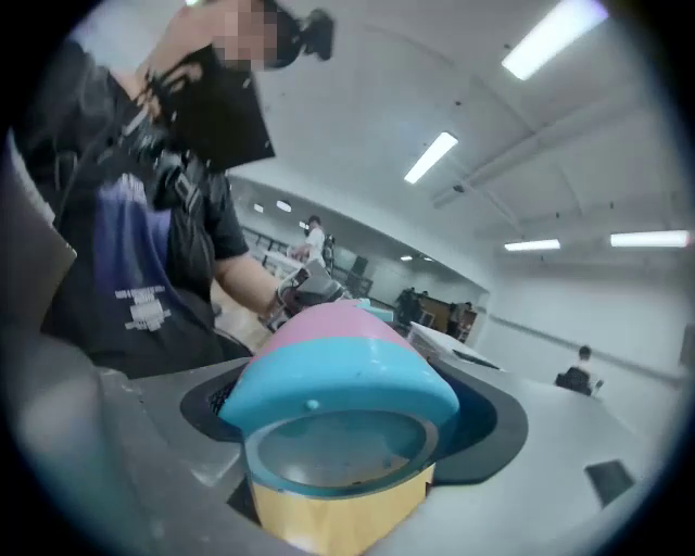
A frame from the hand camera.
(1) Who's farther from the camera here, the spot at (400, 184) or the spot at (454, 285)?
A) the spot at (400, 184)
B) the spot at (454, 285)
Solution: B
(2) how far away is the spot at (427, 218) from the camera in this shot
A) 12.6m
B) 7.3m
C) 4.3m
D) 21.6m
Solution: C
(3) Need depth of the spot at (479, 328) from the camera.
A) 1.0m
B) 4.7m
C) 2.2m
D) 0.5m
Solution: B
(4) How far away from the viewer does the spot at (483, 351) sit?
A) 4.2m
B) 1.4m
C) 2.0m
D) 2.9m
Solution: A
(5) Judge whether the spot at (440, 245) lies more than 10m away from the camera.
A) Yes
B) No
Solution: B
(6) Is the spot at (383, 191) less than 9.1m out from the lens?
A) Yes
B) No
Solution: A
